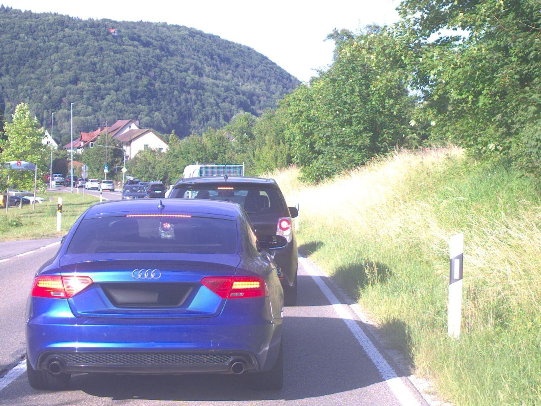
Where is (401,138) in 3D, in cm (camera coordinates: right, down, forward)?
(736, -361, 6495)

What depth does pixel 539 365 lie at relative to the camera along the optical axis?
853cm

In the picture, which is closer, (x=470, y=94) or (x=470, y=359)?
(x=470, y=359)

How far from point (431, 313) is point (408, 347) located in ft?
5.43

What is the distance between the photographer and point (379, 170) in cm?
5113

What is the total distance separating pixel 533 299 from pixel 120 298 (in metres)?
4.97

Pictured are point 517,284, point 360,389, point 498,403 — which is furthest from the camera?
point 517,284

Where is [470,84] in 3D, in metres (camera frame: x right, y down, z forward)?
(4.44, -2.62, 25.65)

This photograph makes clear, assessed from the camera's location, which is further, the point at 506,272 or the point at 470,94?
the point at 470,94

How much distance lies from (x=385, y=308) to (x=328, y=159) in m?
53.6

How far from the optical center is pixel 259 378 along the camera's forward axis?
791 centimetres

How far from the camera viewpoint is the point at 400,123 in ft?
192

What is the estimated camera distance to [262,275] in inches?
301

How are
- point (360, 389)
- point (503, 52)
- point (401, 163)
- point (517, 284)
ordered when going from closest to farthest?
1. point (360, 389)
2. point (517, 284)
3. point (503, 52)
4. point (401, 163)

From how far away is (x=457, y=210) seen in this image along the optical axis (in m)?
24.7

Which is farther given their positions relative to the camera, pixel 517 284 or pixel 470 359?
pixel 517 284

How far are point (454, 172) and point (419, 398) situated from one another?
30369 millimetres

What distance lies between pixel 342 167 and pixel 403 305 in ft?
154

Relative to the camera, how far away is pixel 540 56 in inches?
821

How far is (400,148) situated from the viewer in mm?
58456

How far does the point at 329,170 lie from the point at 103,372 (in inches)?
2300

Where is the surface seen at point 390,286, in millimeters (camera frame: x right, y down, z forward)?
(1570, 1086, 15143)

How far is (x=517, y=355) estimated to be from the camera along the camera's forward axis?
927 centimetres
